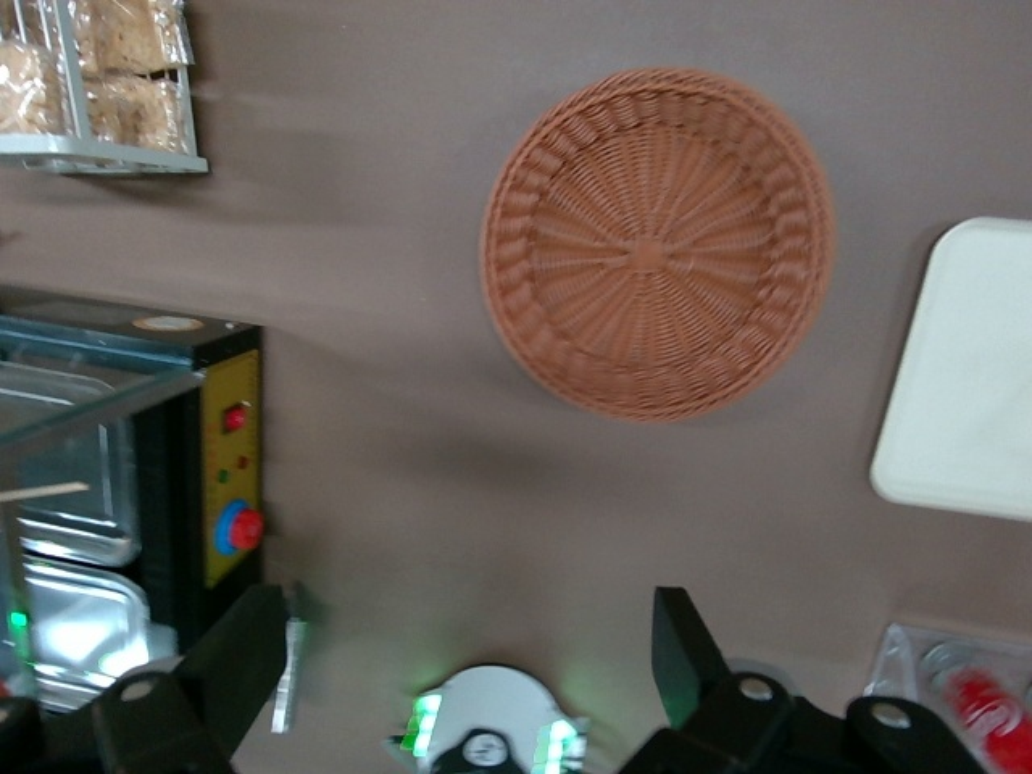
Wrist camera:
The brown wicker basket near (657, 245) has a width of 11 in.
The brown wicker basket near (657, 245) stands 2 in high.
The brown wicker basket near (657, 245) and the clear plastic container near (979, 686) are 21 in apart.
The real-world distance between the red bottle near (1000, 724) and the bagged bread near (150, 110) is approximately 38 in.
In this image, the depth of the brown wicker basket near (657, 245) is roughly 22 in.
